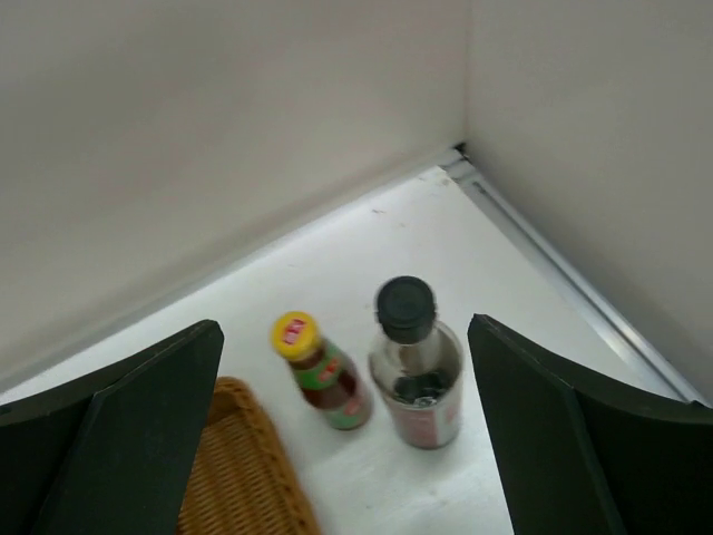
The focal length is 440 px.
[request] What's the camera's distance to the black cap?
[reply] About 0.221 metres
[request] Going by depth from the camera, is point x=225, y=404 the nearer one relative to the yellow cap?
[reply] No
